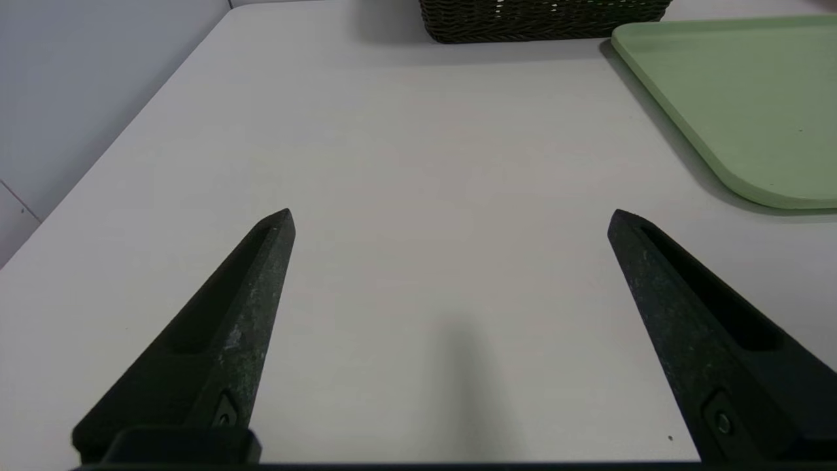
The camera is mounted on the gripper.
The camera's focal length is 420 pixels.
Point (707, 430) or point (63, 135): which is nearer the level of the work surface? point (63, 135)
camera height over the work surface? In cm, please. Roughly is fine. 18 cm
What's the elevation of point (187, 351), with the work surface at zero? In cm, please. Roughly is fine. 12 cm
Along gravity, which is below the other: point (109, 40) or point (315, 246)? point (315, 246)
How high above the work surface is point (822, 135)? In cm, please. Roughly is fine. 0 cm
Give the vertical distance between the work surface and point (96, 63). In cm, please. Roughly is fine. 4 cm
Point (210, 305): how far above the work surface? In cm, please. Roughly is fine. 12 cm
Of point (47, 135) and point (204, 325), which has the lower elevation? point (47, 135)
